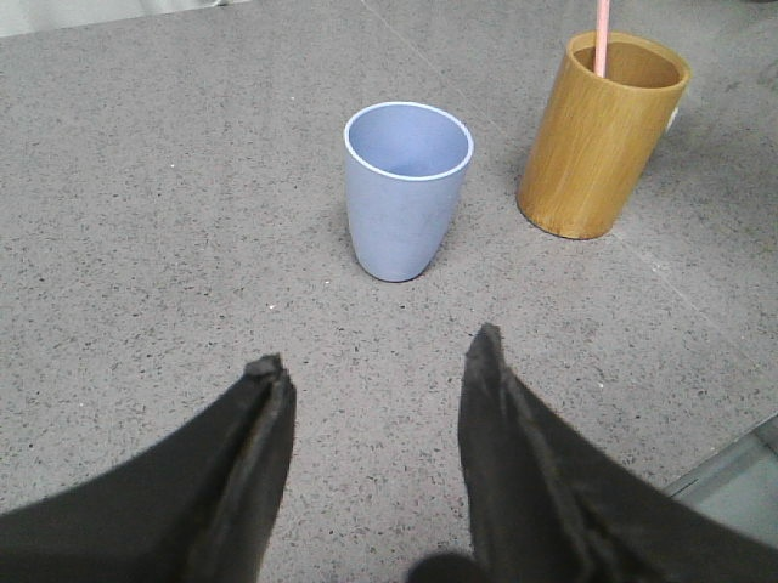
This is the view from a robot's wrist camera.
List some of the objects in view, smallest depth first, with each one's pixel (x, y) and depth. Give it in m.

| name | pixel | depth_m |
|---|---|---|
| brown cup | [597, 136] | 0.402 |
| light blue cup | [407, 162] | 0.413 |
| pink stick | [602, 26] | 0.417 |

